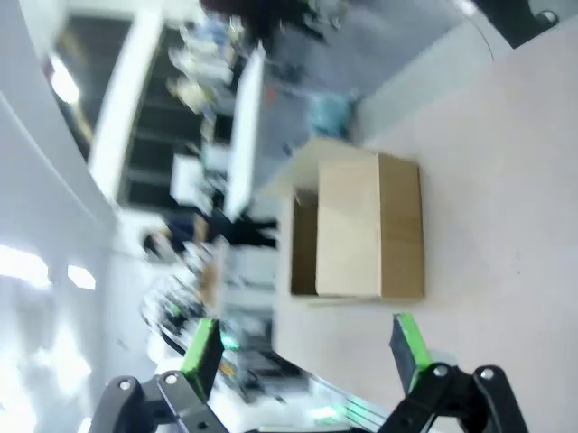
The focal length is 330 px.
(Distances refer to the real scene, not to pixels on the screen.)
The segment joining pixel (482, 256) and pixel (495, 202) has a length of 85 mm.
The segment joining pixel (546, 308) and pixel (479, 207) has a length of 197 mm.
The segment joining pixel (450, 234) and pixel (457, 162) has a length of 126 mm.
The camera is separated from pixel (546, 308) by 315 mm.
